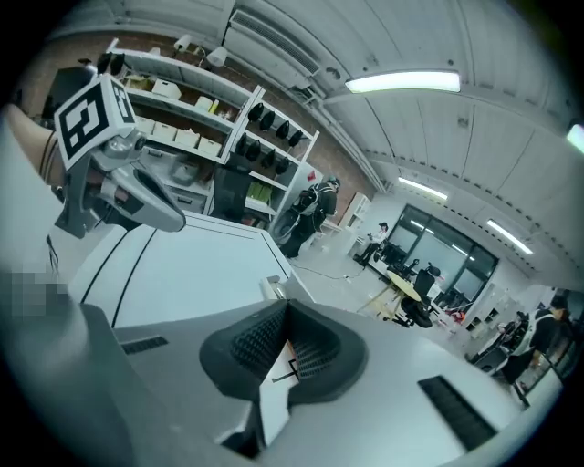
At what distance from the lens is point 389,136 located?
2027 millimetres

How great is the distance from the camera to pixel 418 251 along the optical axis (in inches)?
133.19

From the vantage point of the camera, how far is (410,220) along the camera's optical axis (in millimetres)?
3732

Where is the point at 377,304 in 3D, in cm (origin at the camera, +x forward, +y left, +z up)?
(163.8, -121.5, -103.0)

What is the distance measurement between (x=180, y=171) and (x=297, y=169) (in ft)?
5.00

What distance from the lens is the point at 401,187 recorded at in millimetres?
3760

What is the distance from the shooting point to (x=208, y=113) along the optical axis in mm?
1061

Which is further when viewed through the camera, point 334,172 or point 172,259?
point 334,172

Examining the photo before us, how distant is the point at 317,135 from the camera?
178.1 cm

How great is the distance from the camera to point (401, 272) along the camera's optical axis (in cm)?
340.0

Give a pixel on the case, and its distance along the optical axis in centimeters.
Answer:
(274,285), 36.1 centimeters

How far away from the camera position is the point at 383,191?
13.438 ft

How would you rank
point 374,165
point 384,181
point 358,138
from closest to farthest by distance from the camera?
point 358,138 < point 374,165 < point 384,181

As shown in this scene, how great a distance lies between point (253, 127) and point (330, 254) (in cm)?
326.5

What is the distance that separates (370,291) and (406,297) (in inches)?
39.73

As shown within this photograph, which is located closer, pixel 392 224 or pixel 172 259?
pixel 172 259

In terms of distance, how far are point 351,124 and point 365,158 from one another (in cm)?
88.9

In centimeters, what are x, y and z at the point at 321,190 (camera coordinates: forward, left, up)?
(180.8, -40.8, 56.8)
